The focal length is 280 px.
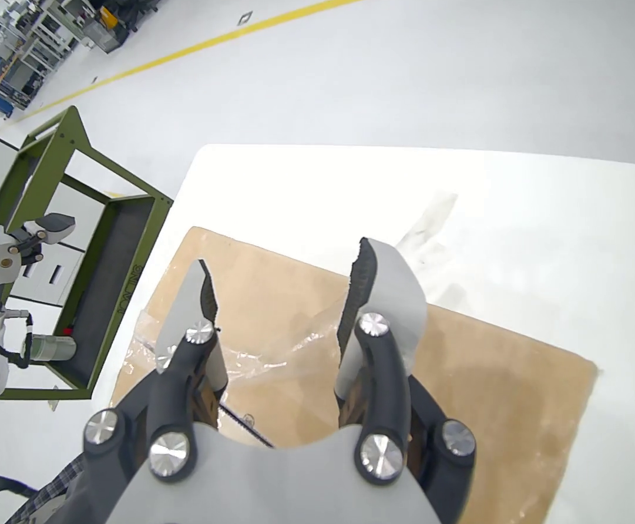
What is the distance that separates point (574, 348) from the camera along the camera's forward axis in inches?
10.36

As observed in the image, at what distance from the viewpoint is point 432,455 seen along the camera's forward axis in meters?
0.069

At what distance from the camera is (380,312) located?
9.3 centimetres

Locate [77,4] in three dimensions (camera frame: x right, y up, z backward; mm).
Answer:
(-2997, 3270, -2865)

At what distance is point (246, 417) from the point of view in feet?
0.624

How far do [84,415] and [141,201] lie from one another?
1.214 m

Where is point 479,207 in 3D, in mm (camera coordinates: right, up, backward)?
(182, 62, -331)

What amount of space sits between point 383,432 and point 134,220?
1086 millimetres

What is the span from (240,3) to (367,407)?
300.9 centimetres

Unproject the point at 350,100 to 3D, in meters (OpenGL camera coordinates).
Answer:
(0.141, 0.738, -1.277)

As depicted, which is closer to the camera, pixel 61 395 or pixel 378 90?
pixel 61 395

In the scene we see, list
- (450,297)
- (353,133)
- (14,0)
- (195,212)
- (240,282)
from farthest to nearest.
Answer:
(14,0), (353,133), (195,212), (450,297), (240,282)

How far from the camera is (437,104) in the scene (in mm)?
1095

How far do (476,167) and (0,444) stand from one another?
296.0cm

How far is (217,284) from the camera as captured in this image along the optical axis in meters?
0.235

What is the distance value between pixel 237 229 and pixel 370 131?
0.936 metres

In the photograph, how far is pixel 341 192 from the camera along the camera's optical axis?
40.7 centimetres

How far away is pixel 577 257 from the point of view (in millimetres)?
283

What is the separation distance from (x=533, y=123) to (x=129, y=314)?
50.59 inches

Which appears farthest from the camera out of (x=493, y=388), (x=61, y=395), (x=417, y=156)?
(x=61, y=395)

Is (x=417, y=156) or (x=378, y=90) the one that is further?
(x=378, y=90)

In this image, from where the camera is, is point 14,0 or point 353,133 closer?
point 353,133

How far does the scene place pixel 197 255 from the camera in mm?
257
